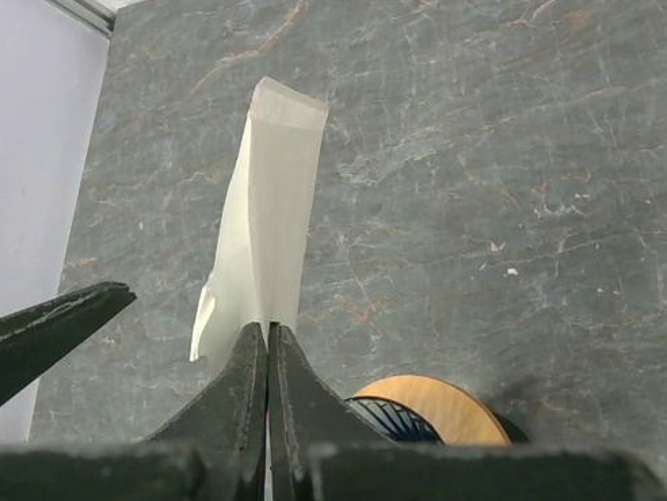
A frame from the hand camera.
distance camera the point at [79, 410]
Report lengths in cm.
71 centimetres
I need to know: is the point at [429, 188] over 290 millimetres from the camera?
yes
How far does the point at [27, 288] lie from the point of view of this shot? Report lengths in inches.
32 inches
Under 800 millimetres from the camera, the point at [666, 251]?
yes
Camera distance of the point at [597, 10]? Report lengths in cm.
50 centimetres
